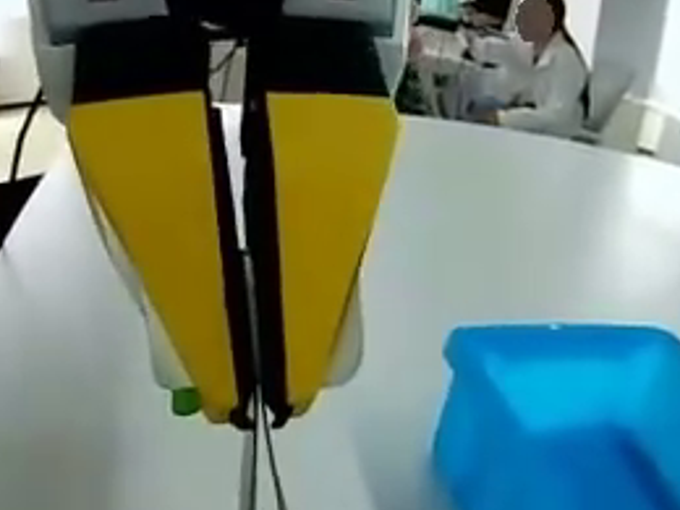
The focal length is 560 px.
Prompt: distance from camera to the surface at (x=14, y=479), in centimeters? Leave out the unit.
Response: 16.0

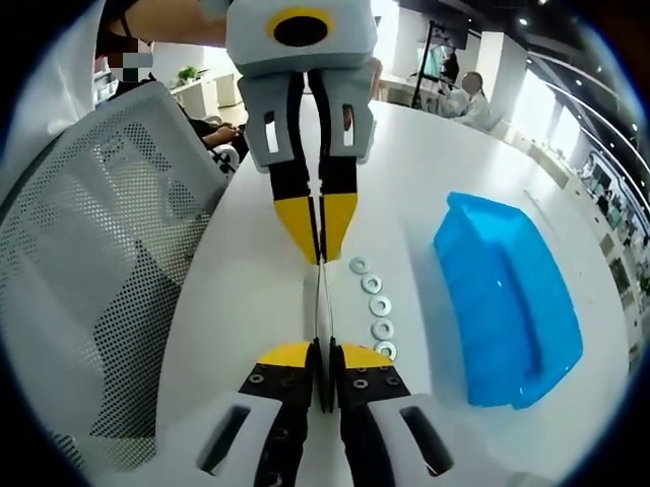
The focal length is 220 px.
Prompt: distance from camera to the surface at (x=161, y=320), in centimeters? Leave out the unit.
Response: 13.2

